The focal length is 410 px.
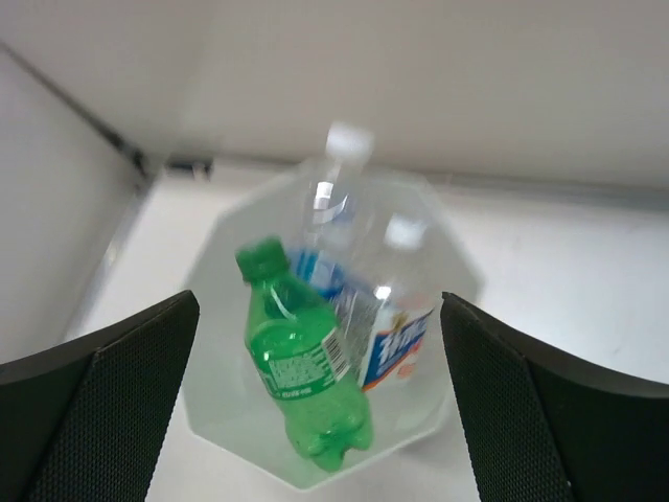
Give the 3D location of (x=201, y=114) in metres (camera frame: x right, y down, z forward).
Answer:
(-0.201, -0.215, 0.614)

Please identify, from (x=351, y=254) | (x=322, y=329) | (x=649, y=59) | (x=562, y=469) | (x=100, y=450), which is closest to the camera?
(x=562, y=469)

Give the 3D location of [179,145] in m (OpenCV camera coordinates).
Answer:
(-0.277, -0.198, 0.726)

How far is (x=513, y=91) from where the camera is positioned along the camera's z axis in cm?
41.7

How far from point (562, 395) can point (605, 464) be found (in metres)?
0.012

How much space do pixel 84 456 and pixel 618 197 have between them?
0.624 meters

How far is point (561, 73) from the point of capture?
15.07 inches

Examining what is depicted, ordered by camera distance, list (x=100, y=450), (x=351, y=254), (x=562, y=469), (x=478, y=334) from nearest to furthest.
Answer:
(x=562, y=469) → (x=100, y=450) → (x=478, y=334) → (x=351, y=254)

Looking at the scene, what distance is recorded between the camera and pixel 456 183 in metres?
0.602

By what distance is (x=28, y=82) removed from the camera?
639mm

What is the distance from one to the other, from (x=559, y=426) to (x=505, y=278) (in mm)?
503

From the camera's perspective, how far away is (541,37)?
13.95 inches

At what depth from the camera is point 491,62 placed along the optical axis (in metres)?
0.392

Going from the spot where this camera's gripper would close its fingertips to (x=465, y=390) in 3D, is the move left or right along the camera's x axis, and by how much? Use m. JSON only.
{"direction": "right", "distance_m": 0.046}

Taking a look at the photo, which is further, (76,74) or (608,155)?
(76,74)

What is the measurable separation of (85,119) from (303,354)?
0.697m

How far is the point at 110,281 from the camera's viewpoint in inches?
30.35

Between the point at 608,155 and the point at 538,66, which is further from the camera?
the point at 608,155

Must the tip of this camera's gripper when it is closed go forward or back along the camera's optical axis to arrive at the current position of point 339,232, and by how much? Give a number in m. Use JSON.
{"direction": "forward", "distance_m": 0.168}

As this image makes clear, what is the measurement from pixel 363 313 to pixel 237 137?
0.434 metres

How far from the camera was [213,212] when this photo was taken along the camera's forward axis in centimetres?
74.9

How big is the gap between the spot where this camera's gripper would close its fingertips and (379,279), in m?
0.176

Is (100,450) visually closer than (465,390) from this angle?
Yes

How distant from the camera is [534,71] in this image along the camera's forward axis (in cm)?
38.8

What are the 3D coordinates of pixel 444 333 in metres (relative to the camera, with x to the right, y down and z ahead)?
(0.039, 0.027, 0.147)

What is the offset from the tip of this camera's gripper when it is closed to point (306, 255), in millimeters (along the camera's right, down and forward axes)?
(-16, -18, 181)
